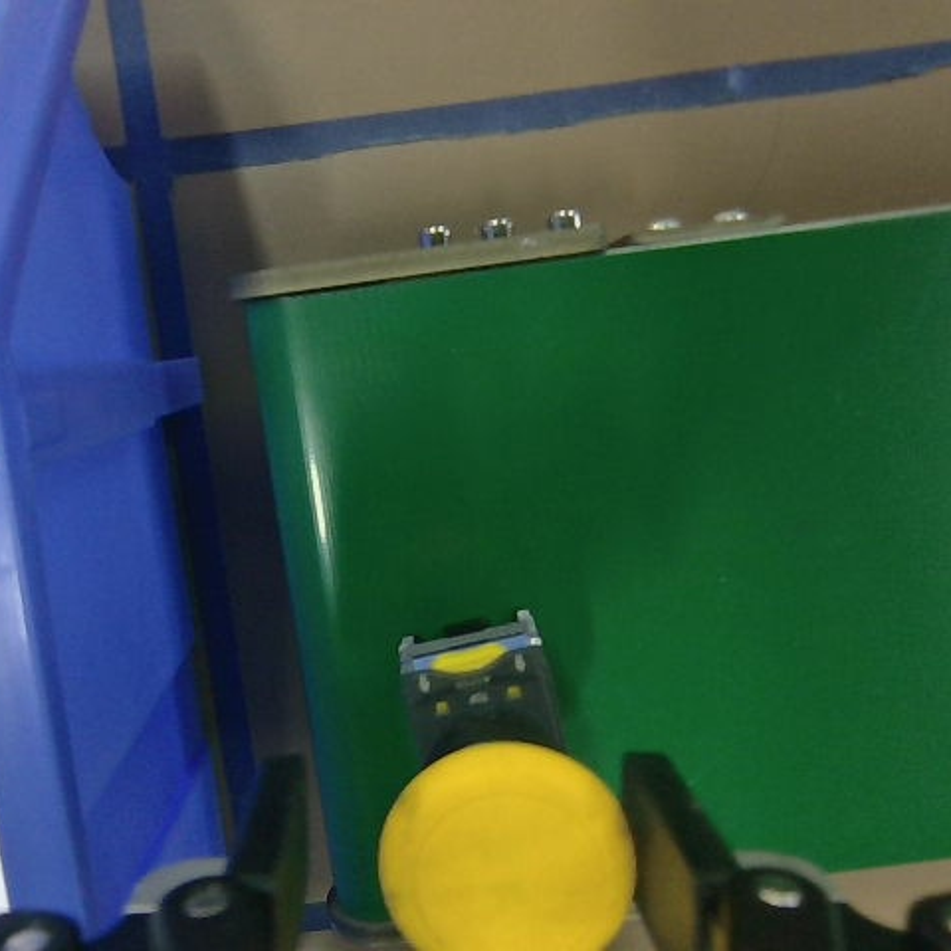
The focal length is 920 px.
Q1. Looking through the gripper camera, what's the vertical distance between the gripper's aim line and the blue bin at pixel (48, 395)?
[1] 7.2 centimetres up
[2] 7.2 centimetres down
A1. [1]

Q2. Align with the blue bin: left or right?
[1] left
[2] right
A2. [1]

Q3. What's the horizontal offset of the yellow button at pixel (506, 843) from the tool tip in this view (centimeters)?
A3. 0.6 centimetres right

